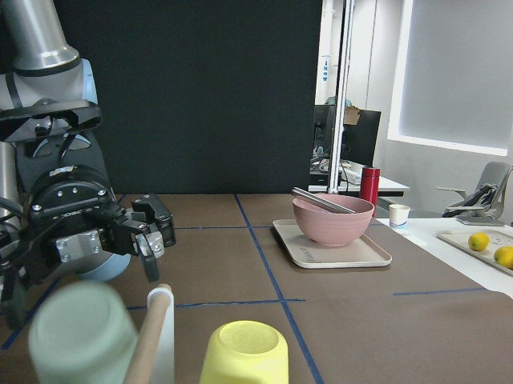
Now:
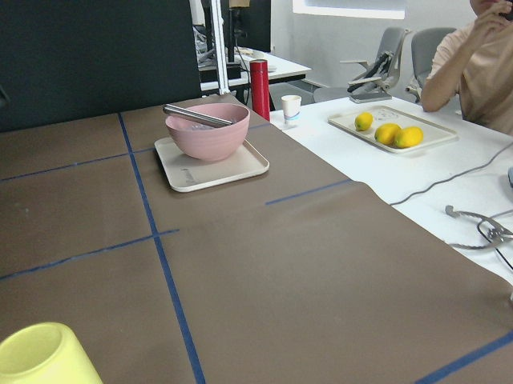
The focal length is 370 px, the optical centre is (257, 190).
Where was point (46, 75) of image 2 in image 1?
[185, 153]
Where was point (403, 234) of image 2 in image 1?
out of view
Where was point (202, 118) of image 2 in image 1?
[326, 204]
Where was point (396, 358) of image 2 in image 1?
out of view
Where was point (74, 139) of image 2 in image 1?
[197, 209]
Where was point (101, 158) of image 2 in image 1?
[222, 226]
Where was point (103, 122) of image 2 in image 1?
[221, 200]
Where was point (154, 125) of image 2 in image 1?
[268, 208]
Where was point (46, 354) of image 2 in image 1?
[267, 347]
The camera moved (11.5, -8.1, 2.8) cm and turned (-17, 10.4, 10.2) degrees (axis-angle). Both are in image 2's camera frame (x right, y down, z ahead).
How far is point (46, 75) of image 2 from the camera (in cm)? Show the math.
Match in image 1: (185, 153)
Lens distortion: small
Without the rotation = (185, 153) rotated by (17, -10.4, -10.2) degrees = (86, 52)
Shift in x = 86 - 46 = 40 px
Pixels from centre = 86 - 257 = -171 px
Depth = (focal length · move right - pixels from centre · move ahead) / shift = (370 · 11.5 - (-171) · 2.8) / 40 = (4255 - (-478.8)) / 40 = 4733.8 / 40 = 118.3 cm
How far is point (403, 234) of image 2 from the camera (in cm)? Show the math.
Match in image 1: out of view, so can't triangulate
Depth by eye ≈ 59.1 cm
